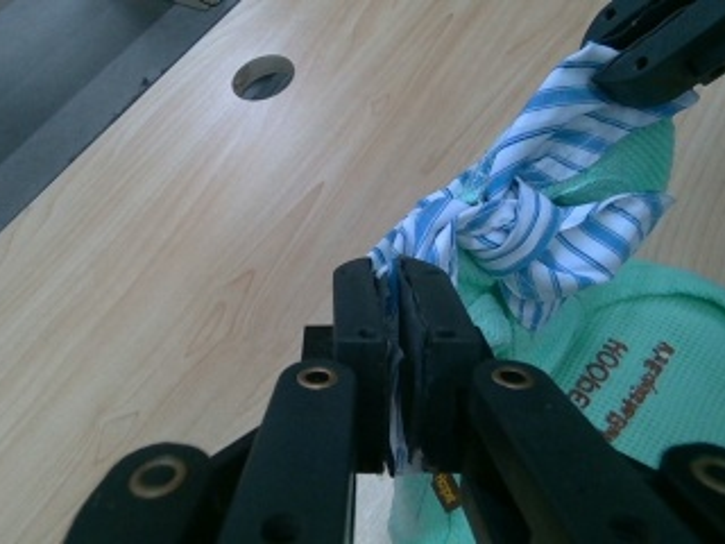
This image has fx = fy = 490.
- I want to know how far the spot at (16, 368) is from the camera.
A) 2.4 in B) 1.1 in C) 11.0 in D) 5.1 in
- C
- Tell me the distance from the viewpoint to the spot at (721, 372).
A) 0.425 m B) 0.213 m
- B
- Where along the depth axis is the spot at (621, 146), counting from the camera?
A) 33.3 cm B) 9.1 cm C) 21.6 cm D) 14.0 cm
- D
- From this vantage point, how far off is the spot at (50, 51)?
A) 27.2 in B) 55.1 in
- B
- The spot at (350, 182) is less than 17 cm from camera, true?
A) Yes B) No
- B
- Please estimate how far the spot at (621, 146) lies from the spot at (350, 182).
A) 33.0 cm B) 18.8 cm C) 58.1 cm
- B
